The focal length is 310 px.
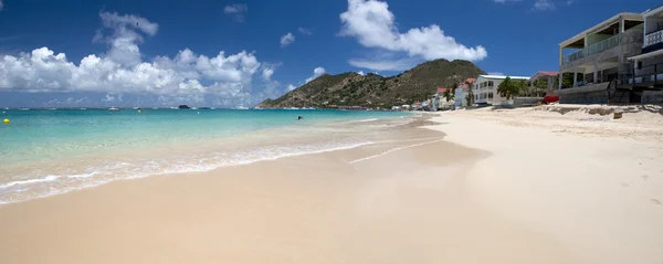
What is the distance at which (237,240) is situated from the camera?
3.41 meters

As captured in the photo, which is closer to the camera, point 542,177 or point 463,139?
point 542,177

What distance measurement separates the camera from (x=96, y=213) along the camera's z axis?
424 centimetres

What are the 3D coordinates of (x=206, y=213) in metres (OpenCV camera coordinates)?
(-1.70, 1.11, 4.24)

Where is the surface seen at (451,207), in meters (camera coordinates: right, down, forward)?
(1.71, 1.07, 4.45)

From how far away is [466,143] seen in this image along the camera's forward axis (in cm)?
1206

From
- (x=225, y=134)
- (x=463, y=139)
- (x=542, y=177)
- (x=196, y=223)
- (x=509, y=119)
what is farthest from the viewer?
(x=509, y=119)

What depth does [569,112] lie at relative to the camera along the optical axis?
78.4 ft

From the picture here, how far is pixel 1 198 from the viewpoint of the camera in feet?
16.2

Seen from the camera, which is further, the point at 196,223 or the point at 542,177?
the point at 542,177

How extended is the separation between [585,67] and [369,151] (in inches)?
1252

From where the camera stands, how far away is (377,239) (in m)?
3.42

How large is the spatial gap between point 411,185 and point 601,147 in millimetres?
7105

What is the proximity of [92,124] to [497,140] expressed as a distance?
1278 inches

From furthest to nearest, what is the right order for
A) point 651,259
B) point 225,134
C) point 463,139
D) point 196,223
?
point 225,134
point 463,139
point 196,223
point 651,259

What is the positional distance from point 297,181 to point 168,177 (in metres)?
2.74

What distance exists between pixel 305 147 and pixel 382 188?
6.36 metres

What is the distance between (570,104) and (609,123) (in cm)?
1397

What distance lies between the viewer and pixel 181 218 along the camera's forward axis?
4.07 meters

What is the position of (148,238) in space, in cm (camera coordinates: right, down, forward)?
(-203, 118, 346)

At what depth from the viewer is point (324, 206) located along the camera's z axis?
4.59m

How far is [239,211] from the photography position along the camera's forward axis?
14.3 ft

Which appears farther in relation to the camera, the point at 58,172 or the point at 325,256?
the point at 58,172
